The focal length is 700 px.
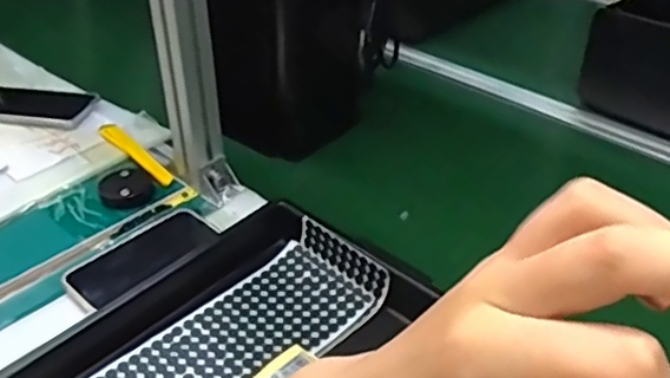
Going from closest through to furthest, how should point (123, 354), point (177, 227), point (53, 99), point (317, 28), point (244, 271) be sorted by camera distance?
point (123, 354)
point (244, 271)
point (177, 227)
point (317, 28)
point (53, 99)

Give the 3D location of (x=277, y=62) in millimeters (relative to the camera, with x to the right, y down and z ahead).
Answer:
(-67, -149, 827)

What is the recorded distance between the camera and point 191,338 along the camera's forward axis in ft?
1.993

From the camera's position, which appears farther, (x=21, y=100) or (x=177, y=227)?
(x=21, y=100)

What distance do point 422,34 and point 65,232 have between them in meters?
0.622

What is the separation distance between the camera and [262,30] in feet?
2.593

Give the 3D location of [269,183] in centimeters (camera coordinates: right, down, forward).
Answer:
(-7.7, -0.6, 82.1)

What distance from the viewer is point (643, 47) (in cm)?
91.6

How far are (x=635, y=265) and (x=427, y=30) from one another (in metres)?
0.998

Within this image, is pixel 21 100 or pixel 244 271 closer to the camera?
pixel 244 271

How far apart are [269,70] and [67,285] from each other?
13.10 inches

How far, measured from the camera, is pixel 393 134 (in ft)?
2.656

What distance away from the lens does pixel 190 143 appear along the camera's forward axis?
798mm

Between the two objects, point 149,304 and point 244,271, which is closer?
point 149,304

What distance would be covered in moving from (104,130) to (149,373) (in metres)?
0.397

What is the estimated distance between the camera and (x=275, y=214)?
27.24 inches

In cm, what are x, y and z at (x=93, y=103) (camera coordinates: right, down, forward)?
(-32.3, -11.4, 94.1)

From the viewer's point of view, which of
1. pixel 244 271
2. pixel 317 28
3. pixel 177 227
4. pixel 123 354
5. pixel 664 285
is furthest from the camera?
pixel 317 28

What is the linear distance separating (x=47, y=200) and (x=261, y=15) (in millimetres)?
316

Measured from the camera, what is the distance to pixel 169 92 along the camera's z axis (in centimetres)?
77.5

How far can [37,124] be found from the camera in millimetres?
912

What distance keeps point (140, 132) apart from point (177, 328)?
371 mm

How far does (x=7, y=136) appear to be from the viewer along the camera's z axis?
89.8 centimetres
